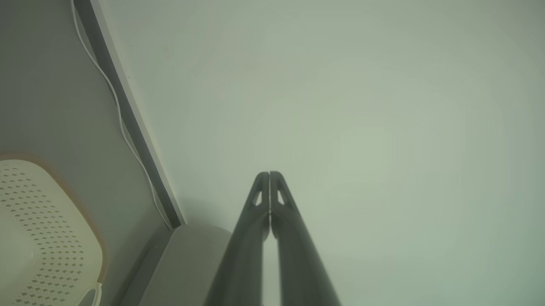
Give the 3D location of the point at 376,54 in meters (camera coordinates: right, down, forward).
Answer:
(0.274, -0.286, 0.549)

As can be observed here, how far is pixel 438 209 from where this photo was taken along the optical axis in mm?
799

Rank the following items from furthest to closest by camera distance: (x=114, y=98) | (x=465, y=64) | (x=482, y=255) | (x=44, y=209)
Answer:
(x=482, y=255)
(x=114, y=98)
(x=465, y=64)
(x=44, y=209)

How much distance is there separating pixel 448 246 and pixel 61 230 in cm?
131.7

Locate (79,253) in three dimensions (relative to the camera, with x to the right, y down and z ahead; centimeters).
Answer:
(-39.1, 18.6, 39.5)

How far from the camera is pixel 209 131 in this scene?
2.293ft

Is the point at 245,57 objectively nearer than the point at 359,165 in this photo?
Yes

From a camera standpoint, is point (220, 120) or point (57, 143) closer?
point (57, 143)

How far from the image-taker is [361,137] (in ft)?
2.212

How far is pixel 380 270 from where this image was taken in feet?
3.349

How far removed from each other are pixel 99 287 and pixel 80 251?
0.083m

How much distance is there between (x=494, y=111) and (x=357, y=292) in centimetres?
105.9

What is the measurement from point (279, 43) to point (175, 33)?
0.284 metres

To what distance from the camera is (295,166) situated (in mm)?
751

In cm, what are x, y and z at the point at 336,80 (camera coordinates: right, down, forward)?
(17.8, -22.9, 59.2)

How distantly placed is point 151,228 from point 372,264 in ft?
3.311

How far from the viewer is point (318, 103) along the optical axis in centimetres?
62.9

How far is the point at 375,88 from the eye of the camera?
0.595m

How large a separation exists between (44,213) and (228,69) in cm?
52.1

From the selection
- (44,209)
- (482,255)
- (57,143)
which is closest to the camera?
(44,209)

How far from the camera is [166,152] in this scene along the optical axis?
0.753 metres

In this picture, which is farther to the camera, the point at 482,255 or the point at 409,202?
the point at 482,255

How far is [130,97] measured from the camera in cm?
64.0
